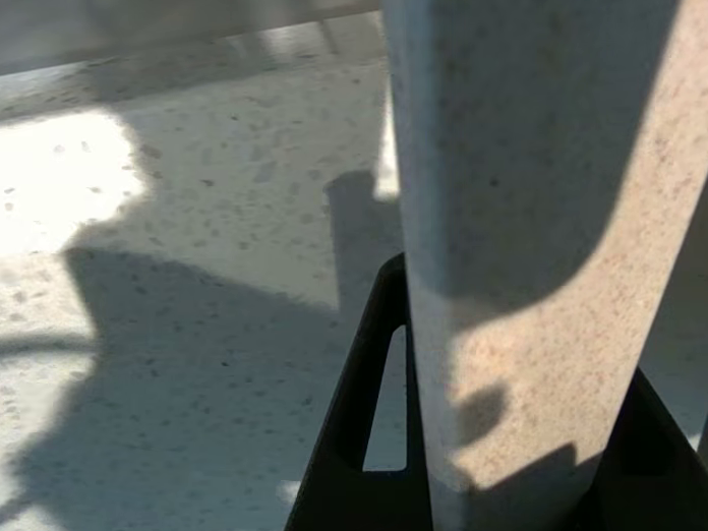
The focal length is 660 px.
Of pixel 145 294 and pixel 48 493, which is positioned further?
pixel 48 493

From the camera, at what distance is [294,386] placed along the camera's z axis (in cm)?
19.7

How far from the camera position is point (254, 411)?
19.9 centimetres

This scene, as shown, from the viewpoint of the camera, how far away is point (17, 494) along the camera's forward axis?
0.197 m

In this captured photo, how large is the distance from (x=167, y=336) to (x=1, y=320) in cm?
3.9

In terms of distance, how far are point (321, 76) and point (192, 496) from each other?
14.3 cm

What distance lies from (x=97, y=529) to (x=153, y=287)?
96mm

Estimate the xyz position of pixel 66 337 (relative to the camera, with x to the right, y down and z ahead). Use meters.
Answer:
(-0.073, 0.019, 0.172)

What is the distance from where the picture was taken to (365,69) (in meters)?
0.150

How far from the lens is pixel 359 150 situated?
0.526ft

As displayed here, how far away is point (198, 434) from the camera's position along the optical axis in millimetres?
200

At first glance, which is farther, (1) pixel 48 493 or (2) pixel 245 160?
(1) pixel 48 493

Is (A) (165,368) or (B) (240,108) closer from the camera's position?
(B) (240,108)

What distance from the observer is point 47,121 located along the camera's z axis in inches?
5.71

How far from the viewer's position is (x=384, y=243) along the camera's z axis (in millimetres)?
176

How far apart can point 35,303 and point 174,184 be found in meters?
0.047

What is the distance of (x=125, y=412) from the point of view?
0.621ft

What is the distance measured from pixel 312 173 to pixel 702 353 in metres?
0.155

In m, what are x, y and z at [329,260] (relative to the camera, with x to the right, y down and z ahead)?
(-0.007, -0.001, 0.176)

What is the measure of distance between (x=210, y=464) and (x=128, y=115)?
11.4cm

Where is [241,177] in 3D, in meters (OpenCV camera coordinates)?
(-0.027, -0.021, 0.159)
